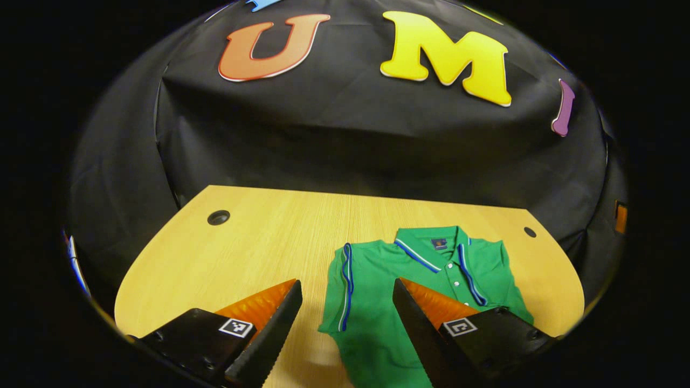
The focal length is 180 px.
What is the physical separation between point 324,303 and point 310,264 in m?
0.068

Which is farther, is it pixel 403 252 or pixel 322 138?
pixel 322 138

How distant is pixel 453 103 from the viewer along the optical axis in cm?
26.3

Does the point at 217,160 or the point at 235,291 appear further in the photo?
the point at 217,160

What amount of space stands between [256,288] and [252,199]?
0.224 meters

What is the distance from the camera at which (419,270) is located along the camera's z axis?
209 millimetres

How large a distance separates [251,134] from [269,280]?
0.340 meters

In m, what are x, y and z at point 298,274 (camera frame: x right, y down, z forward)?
(-0.063, 0.121, 0.210)

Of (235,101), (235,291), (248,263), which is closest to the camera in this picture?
(235,291)

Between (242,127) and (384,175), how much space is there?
1.163 feet

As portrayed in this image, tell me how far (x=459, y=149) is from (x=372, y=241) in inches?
12.05

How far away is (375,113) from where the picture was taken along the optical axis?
0.298m

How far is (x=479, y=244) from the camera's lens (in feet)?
0.791

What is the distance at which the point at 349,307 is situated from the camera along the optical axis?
164mm

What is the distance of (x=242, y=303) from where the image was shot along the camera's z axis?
0.251 ft

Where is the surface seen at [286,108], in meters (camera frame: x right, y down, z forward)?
(-0.119, -0.204, 0.297)

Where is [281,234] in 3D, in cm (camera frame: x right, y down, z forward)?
(-10.5, 7.2, 26.7)

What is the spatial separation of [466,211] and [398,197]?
191 mm

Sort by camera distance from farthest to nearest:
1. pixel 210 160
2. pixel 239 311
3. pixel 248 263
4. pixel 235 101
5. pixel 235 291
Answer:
pixel 210 160
pixel 235 101
pixel 248 263
pixel 235 291
pixel 239 311

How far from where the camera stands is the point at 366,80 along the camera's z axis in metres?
0.260

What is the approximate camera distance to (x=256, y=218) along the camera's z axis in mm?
292

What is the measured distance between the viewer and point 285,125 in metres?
0.320

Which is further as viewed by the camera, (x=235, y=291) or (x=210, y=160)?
(x=210, y=160)
